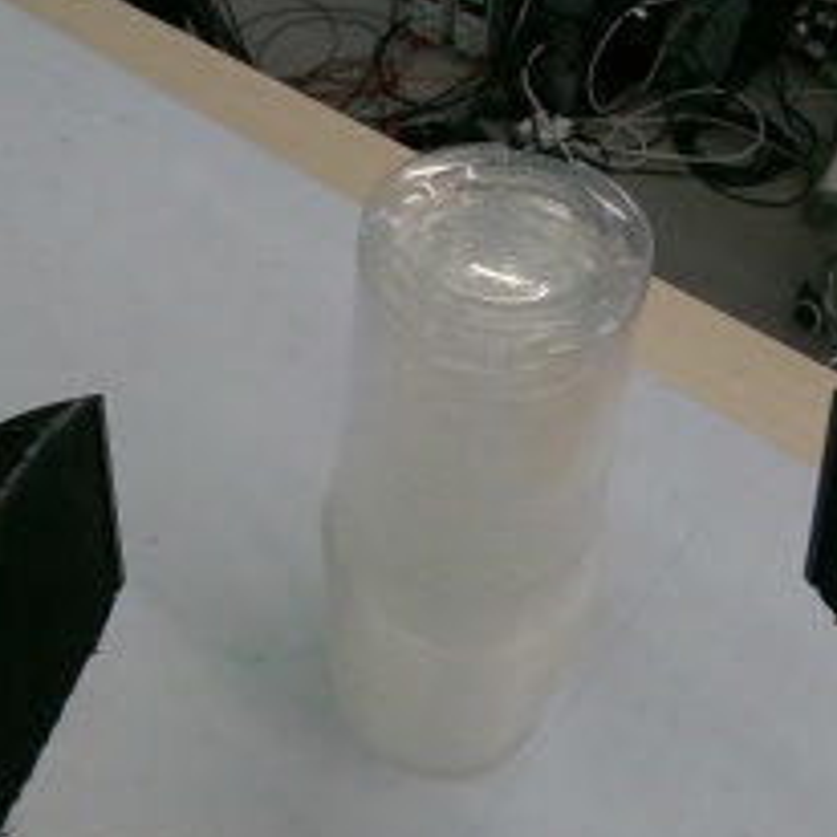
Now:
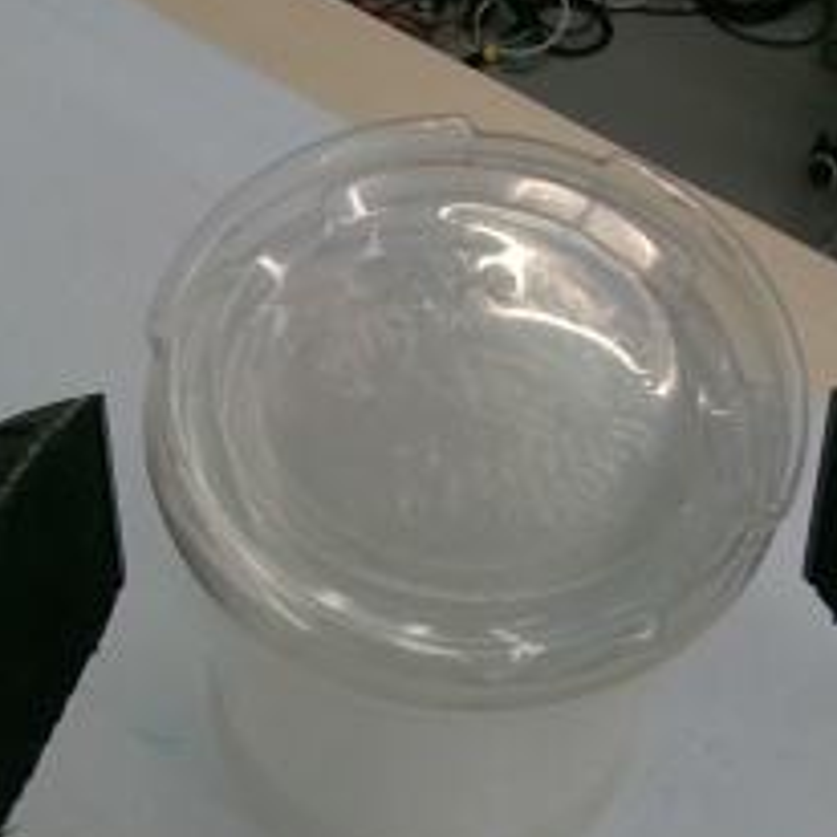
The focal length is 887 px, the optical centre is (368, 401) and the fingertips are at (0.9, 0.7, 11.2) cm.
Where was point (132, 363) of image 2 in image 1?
[232, 391]
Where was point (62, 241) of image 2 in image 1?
[176, 302]
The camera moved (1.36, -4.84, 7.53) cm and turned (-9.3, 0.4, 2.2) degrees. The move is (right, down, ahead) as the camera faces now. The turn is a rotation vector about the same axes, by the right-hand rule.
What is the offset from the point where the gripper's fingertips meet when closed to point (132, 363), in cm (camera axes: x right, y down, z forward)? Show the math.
Same point in image 1: (232, 391)
Lens distortion: small
Without the rotation = (232, 391) rotated by (9.3, -0.4, -2.2) degrees = (221, 251)
Disparity in y = 251 − 363 = -112 px
Pixels from centre = 251 − 401 = -150 px
Depth = (focal length × move down − pixels from centre × move ahead) ÷ disparity = (887 × (-4.84) − (-150) × 7.53) ÷ (-112) = (-4293.08 − (-1129.5)) ÷ (-112) = -3163.58 ÷ (-112) = 28.2 cm
Right of the camera = (x − centre x) × depth ÷ focal length = (132 − 368) × 28.2 ÷ 887 = -7.5 cm
Down from the camera = (y − centre y) × depth ÷ focal length = (363 − 401) × 28.2 ÷ 887 = -1.2 cm
From the fingertips = (right, down, depth) − fingertips = (-7.5, -1.2, 28.2) − (0.9, 0.7, 11.2) = (-8.4, -1.9, 17.0) cm
If I closed now, would that point be between the fingertips? no
